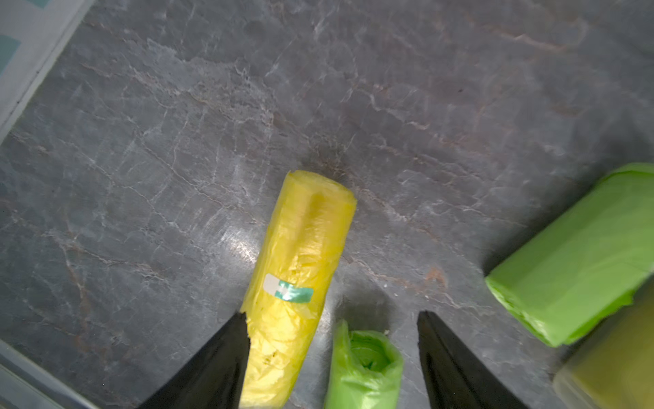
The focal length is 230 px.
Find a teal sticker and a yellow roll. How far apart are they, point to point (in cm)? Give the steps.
Teal sticker: pixel (280, 288), depth ~ 13.0 cm
Yellow roll: pixel (316, 205), depth ~ 12.6 cm
Difference across the image ~ 4.9 cm
Depth difference = 13.0 - 12.6 = 0.4 cm
Total distance = sqrt(difference across the image**2 + depth difference**2) = sqrt(4.9**2 + 0.4**2) = 4.9 cm
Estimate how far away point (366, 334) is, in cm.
18.3
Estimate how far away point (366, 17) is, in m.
0.160
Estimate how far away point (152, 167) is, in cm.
16.9
